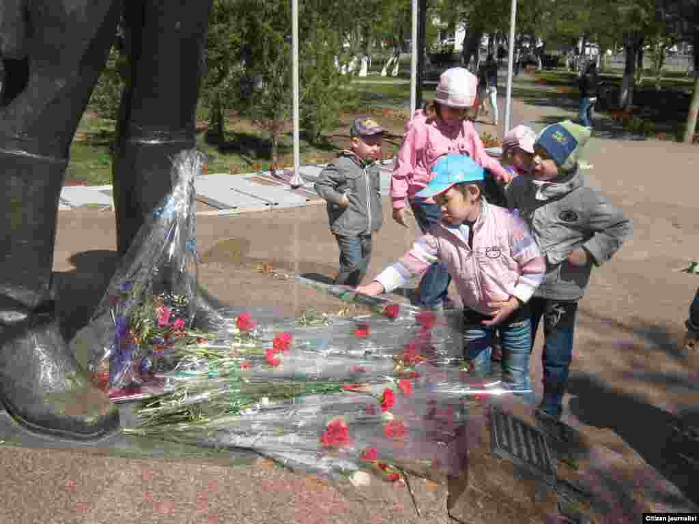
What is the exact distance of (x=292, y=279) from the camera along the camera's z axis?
15.0ft

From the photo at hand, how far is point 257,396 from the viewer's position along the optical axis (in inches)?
111

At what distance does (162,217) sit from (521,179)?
1609mm

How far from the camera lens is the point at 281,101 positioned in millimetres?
11711

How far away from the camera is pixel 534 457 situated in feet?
8.47

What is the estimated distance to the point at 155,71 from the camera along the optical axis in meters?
3.02

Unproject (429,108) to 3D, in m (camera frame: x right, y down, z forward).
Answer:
(0.49, -0.94, 5.09)

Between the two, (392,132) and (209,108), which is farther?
(392,132)

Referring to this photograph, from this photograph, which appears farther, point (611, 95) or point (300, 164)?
point (611, 95)

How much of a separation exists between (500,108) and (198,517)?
22.6 metres

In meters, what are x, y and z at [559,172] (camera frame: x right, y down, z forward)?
(0.88, -0.37, 3.47)

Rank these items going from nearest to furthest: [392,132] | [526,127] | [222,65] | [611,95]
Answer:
1. [526,127]
2. [222,65]
3. [392,132]
4. [611,95]

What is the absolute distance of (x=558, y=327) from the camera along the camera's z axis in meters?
3.50

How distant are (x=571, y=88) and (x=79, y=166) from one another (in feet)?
95.0

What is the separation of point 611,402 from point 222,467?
2187 mm

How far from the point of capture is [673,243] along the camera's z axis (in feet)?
23.6

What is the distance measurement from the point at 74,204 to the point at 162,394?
19.1 feet

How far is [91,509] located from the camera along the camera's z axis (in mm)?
2260

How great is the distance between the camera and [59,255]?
229 inches

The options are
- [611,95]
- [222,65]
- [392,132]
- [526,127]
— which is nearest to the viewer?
[526,127]

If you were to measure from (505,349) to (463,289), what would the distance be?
38 centimetres

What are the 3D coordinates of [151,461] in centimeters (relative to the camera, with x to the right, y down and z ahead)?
(-59, 59, 247)

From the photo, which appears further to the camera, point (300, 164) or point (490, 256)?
point (300, 164)
